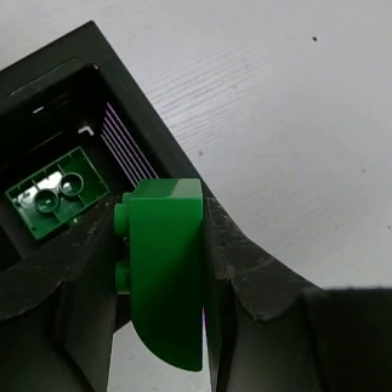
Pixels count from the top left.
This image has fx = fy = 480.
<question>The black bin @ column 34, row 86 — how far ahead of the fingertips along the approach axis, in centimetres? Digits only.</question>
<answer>5.4</answer>
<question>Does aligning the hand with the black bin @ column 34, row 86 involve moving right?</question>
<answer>no</answer>
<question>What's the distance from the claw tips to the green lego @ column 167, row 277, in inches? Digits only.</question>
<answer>1.2</answer>
